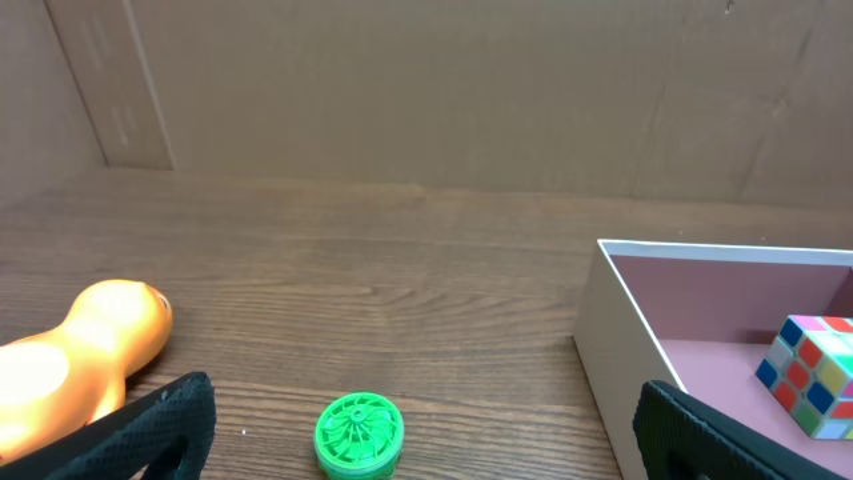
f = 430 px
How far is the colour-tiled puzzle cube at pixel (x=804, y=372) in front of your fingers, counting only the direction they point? 14.5 cm.
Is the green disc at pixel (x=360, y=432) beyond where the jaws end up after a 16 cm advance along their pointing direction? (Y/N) N.
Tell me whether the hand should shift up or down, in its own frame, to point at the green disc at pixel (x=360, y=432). Down.
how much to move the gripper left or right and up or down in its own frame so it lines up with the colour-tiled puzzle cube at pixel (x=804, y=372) Right by 24.7 cm, down by 13.0 cm.
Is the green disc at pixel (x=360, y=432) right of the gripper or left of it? Left.
